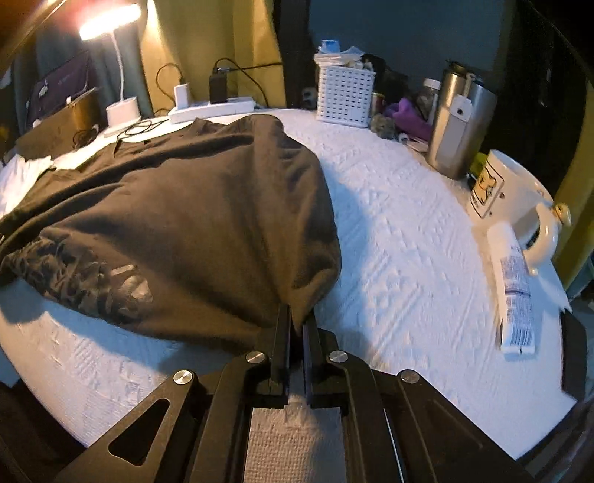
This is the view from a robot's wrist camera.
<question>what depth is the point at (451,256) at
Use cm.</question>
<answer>16.4 centimetres.</answer>
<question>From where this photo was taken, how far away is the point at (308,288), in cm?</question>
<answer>12.6 centimetres.</answer>
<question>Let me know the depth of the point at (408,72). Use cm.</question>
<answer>37.9 centimetres.</answer>
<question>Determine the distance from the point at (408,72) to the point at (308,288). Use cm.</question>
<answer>59.6 centimetres.</answer>
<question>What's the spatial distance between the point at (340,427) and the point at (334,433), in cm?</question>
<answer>0.5 centimetres.</answer>
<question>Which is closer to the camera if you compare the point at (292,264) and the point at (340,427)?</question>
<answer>The point at (340,427).</answer>
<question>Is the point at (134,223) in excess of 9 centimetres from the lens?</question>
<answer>Yep.</answer>
